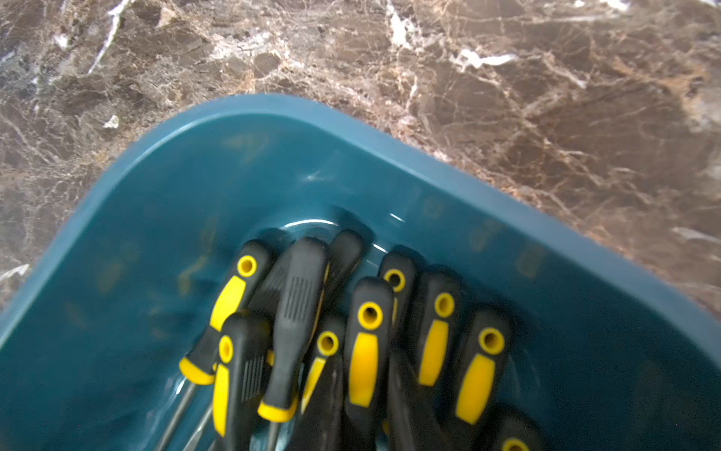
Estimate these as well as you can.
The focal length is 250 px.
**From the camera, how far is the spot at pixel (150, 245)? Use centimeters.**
8.1 cm

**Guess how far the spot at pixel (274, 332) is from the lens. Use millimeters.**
90 mm

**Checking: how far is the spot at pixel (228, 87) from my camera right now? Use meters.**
0.150 m

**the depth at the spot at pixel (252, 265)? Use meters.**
0.109 m

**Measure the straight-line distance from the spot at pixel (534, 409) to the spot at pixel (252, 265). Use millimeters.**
123 mm

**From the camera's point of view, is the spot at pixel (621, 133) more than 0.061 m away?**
Yes

